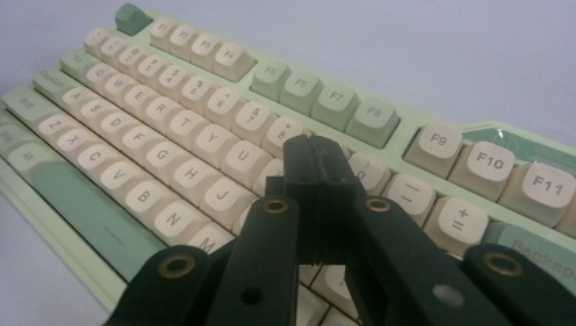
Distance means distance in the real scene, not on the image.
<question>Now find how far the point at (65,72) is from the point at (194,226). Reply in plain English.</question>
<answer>~15.1cm</answer>
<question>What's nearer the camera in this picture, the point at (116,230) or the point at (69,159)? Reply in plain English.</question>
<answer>The point at (116,230).</answer>
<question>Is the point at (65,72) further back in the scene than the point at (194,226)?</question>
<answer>yes</answer>
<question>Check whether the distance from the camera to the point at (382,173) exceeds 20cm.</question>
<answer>no</answer>
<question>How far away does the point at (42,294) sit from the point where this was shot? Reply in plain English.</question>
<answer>Roughly 13.3cm.</answer>
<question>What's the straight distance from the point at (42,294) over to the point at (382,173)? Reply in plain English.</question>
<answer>The distance is about 15.8cm.</answer>
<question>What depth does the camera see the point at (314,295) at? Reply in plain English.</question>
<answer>I'd say 10.0cm.</answer>
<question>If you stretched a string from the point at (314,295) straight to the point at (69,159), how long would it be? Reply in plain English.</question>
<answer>~13.1cm</answer>
